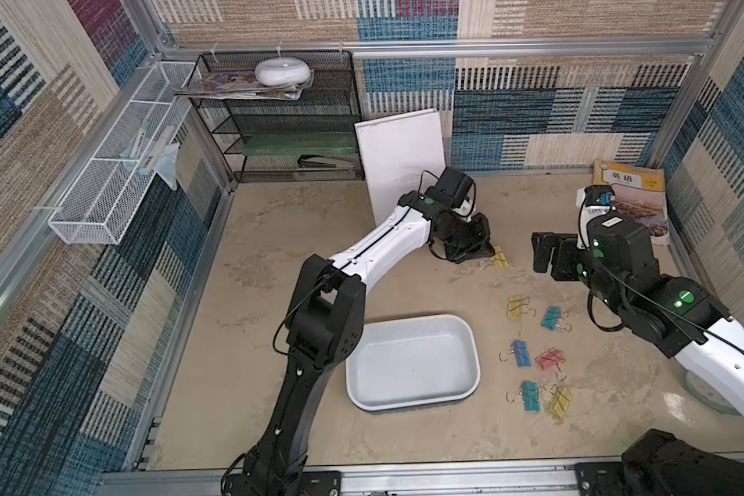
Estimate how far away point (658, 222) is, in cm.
109.8
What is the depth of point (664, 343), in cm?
49.7
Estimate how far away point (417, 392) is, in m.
0.832
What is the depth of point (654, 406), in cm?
85.4
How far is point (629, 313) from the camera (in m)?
0.519
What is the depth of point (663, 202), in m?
1.138
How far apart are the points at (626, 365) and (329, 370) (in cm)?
61.4
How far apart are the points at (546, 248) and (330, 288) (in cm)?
32.2
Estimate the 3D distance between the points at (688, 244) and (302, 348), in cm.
97.5
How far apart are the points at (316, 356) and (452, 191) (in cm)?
35.7
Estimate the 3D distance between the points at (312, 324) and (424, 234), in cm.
21.8
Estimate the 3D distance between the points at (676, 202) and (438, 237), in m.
0.718
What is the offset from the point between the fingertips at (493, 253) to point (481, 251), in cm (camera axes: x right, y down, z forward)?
-3.7, -1.1, -7.3
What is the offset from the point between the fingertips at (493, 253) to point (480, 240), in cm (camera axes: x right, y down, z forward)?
-4.0, -3.3, -9.0
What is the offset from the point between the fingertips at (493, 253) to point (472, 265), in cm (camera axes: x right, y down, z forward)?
-3.2, 3.9, 11.8
